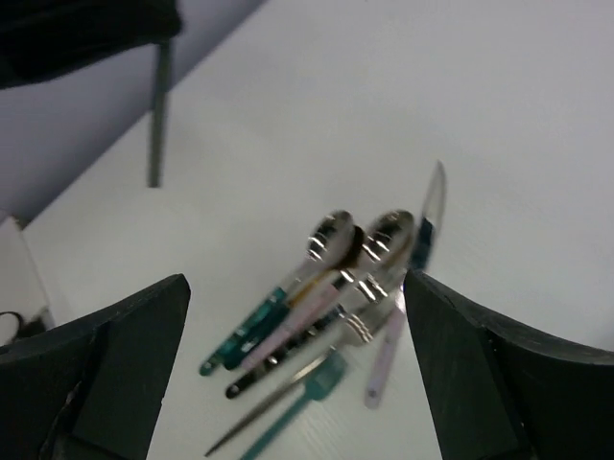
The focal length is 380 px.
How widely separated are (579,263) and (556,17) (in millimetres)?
257

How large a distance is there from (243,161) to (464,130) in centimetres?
24.5

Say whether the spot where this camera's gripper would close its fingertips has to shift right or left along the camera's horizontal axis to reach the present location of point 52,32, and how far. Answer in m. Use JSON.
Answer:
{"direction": "left", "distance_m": 0.101}

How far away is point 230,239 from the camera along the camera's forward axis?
1.367 ft

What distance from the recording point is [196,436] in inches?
13.81

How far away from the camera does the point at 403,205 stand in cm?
36.5

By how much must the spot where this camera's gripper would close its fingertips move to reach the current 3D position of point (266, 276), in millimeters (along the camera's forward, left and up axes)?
(237, 38, -25)

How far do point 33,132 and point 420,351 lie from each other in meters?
0.568

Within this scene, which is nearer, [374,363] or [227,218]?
[374,363]

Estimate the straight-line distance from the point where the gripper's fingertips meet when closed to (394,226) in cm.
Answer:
20.6

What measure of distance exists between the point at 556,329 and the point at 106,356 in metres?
0.315

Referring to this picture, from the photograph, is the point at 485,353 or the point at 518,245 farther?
the point at 518,245

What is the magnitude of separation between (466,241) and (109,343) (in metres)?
0.308

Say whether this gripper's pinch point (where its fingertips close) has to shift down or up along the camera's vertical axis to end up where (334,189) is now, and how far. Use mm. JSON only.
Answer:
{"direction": "up", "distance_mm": 65}

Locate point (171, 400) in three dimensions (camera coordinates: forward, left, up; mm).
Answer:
(372, 136, -166)

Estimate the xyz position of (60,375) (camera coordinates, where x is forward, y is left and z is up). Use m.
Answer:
(0.073, 0.048, -0.028)

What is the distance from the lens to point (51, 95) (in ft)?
1.565

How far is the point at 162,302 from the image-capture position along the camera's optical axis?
122 millimetres

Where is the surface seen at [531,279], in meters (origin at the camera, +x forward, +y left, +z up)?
(0.307, -0.181, -0.038)

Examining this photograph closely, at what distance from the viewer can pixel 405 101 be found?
0.406m

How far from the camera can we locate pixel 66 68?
16.4 cm

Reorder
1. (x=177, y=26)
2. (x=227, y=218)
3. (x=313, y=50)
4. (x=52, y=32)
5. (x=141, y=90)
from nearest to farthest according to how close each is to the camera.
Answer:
(x=52, y=32), (x=177, y=26), (x=227, y=218), (x=313, y=50), (x=141, y=90)

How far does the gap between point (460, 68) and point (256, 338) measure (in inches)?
13.64

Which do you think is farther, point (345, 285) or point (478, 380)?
point (345, 285)

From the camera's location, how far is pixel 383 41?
444 mm

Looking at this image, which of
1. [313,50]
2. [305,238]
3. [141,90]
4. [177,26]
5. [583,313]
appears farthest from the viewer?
[141,90]

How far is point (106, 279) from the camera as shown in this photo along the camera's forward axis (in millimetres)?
454
